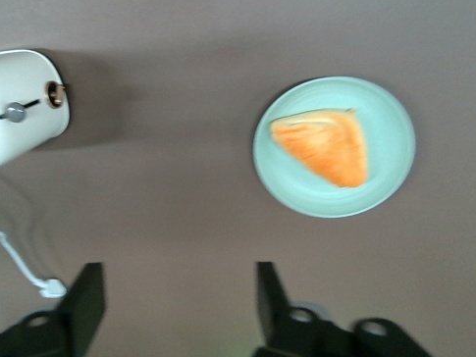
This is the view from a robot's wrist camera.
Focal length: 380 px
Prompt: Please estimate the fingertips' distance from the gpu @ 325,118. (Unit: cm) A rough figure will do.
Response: gpu not visible

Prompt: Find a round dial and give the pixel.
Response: 56,93

